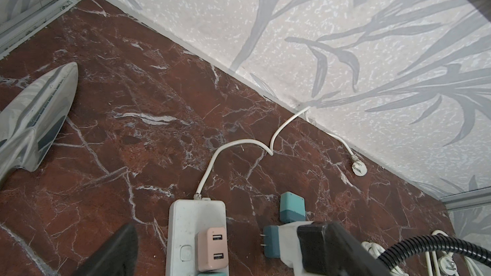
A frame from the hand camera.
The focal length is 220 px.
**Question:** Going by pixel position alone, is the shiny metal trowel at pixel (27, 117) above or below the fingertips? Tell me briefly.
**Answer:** In the image, the shiny metal trowel at pixel (27, 117) is above the fingertips.

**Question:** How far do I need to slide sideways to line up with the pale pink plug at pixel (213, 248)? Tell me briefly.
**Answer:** Close to 21 mm to the left.

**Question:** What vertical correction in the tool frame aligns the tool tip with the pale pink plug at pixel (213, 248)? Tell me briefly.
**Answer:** Moving 163 mm down aligns it.

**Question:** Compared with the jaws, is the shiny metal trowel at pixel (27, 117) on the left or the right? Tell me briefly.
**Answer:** I'm going with left.

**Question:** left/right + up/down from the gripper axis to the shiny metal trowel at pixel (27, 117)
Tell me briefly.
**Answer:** Shift 261 mm to the left and 51 mm down.

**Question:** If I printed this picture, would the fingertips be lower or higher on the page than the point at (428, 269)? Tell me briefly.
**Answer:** In the picture, the fingertips appear higher than the point at (428, 269).

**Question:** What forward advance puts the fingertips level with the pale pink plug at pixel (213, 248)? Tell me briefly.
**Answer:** Approximately 100 mm.

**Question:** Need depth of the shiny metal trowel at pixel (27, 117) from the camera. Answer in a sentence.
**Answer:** The shiny metal trowel at pixel (27, 117) sits about 286 mm away.

